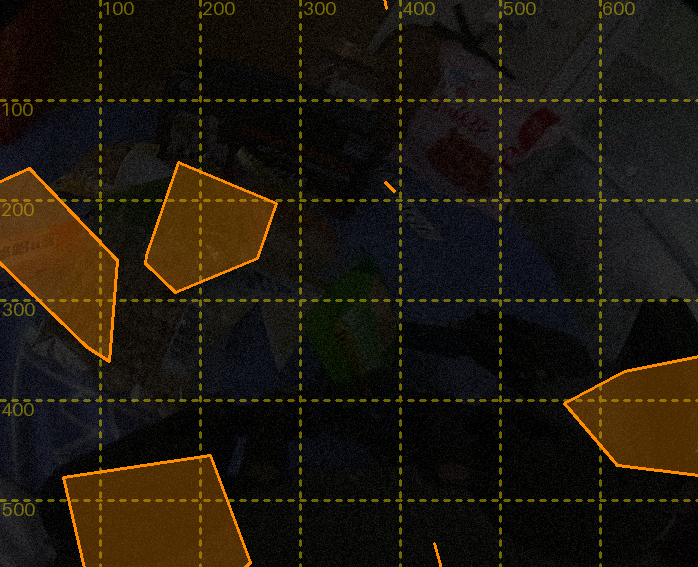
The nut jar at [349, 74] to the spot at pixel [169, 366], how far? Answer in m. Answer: Straight line: 0.346 m.
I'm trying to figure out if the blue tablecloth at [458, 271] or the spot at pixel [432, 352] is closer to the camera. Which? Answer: The spot at pixel [432, 352] is nearer.
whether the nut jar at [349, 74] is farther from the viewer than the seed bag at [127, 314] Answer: Yes
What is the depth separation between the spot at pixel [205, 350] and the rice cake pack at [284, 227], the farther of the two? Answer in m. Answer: The rice cake pack at [284, 227] is 0.047 m farther back.
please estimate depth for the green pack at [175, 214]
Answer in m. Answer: Approximately 0.150 m.
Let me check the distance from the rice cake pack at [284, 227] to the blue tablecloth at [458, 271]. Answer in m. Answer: 0.193 m
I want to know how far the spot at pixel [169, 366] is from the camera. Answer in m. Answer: The camera is 0.120 m from the spot at pixel [169, 366].
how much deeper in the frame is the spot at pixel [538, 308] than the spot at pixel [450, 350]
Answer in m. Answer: That's about 0.157 m.
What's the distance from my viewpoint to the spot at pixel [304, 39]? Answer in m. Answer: Roughly 0.317 m from the viewpoint.
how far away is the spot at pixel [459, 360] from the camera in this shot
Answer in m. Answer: Looks like 0.237 m.
